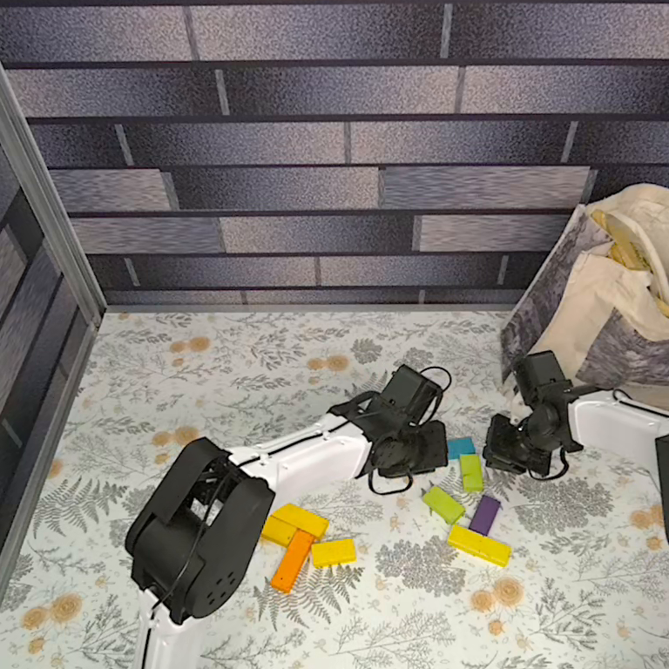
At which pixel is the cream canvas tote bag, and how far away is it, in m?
(632, 292), 0.889 m
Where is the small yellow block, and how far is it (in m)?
(341, 551), 0.921 m
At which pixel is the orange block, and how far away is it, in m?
(284, 578), 0.890 m
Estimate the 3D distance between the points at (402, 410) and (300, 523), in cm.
29.5
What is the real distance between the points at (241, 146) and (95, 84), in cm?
22.5
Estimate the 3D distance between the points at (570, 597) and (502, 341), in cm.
47.2
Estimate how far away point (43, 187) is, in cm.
102.9
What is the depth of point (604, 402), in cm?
71.3
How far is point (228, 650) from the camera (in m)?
0.838
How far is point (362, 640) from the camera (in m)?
0.847
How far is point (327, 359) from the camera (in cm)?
116.0
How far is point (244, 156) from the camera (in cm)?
102.7
